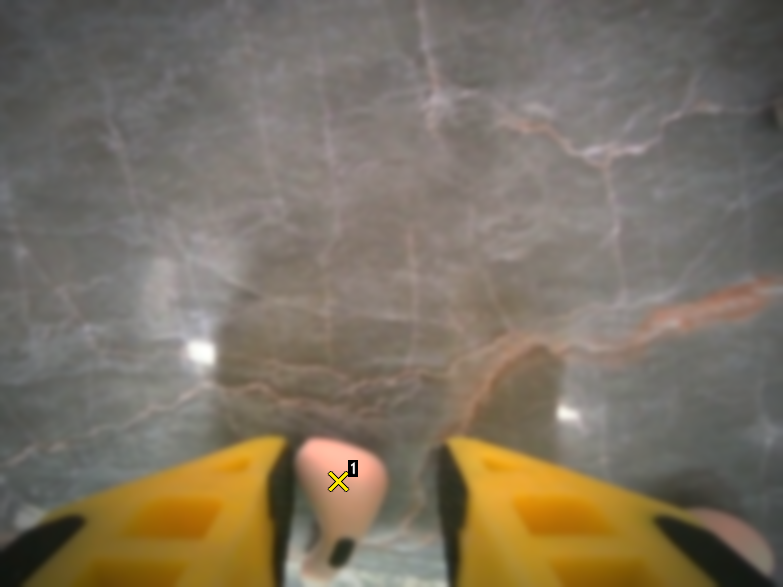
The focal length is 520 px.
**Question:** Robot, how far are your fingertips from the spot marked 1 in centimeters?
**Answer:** 0.8

